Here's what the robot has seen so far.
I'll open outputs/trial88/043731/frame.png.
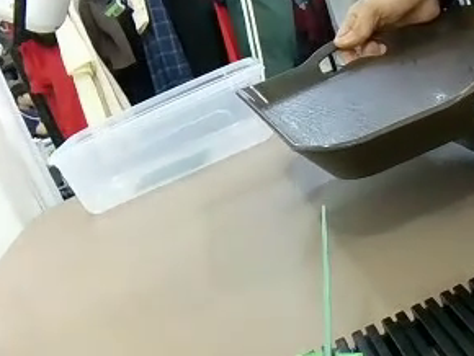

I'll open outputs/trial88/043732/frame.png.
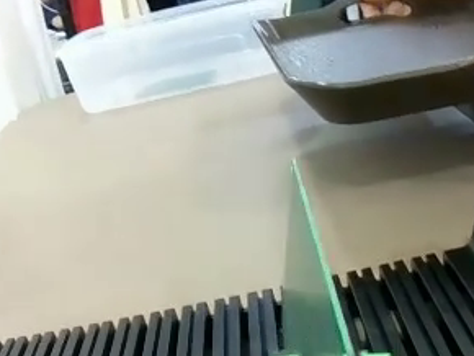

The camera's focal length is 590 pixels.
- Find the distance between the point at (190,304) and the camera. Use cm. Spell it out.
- Twenty-eight centimetres
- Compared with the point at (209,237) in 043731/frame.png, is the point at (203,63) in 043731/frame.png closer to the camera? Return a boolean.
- False
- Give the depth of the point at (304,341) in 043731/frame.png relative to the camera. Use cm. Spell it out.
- Thirty-one centimetres
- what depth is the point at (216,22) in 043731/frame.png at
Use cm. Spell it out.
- One hundred ninety-one centimetres
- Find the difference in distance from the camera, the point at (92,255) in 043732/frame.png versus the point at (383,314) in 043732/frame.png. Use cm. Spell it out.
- Sixteen centimetres
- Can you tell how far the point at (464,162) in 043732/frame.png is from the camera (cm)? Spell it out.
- Forty centimetres
